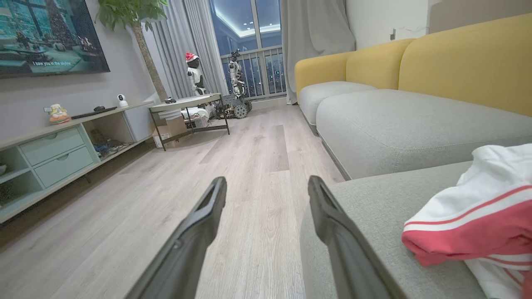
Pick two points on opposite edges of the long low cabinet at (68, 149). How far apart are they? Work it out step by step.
Actual size ≈ 36.6 cm
Opposite edges: (54, 125), (83, 174)
Apparent size = √((83 − 54)² + (174 − 125)²) = 57 px
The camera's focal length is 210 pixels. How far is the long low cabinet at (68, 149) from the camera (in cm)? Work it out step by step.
Depth = focal length × actual size / apparent size = 210 × 36.6 / 57 = 134.8 cm
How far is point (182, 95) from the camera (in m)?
3.344
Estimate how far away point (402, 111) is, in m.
0.842
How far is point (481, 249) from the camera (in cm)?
17.8
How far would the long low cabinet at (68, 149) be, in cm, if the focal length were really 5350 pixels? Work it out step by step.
Depth = focal length × actual size / apparent size = 5350 × 36.6 / 57 = 3435.3 cm
